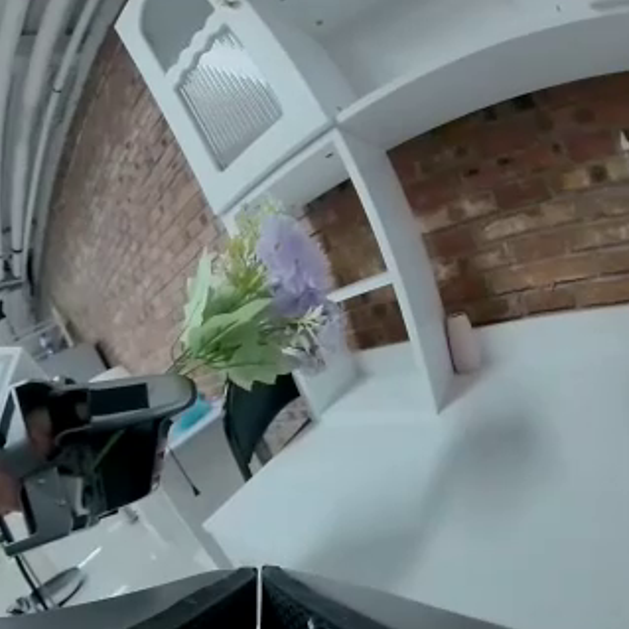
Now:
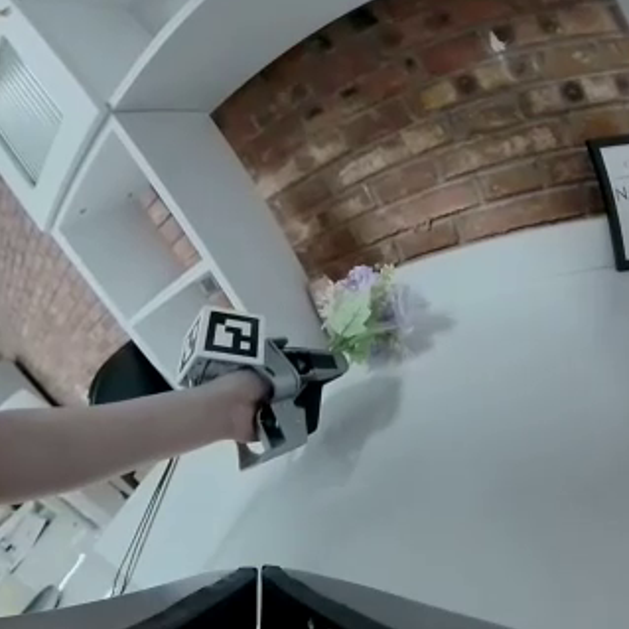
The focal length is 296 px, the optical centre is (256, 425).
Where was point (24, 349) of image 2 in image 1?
[110, 336]
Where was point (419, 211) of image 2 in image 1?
[546, 274]
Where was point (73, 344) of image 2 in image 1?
[167, 339]
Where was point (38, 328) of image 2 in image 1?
[133, 317]
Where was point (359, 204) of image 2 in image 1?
[497, 258]
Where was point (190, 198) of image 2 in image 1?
[385, 219]
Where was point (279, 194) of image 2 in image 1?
[426, 235]
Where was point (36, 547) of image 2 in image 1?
hidden
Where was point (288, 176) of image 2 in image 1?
[439, 222]
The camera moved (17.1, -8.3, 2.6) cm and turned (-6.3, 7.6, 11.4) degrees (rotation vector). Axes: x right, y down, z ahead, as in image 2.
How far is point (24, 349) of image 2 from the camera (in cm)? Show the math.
Same point in image 1: (110, 336)
Lens distortion: too large to triangulate
Estimated depth ≈ 176.4 cm
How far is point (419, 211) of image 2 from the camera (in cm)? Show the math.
Same point in image 1: (546, 274)
Lens distortion: too large to triangulate
Estimated depth ≈ 43.6 cm
